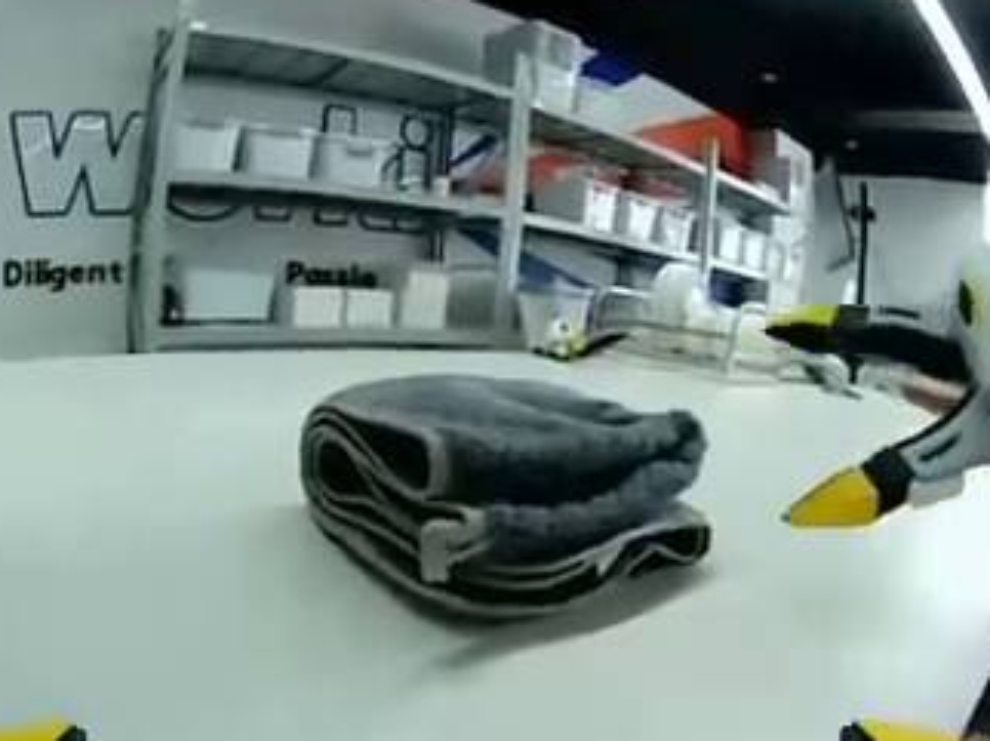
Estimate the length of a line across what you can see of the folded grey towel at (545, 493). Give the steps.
Real span ≈ 20.1 cm
Edge pixels: (307, 508), (694, 484)
Span in the image = √((694 − 307)² + (508 − 484)²) = 388 px
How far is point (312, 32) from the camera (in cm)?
259.3
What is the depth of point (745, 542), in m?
0.380
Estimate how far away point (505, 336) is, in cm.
284.0
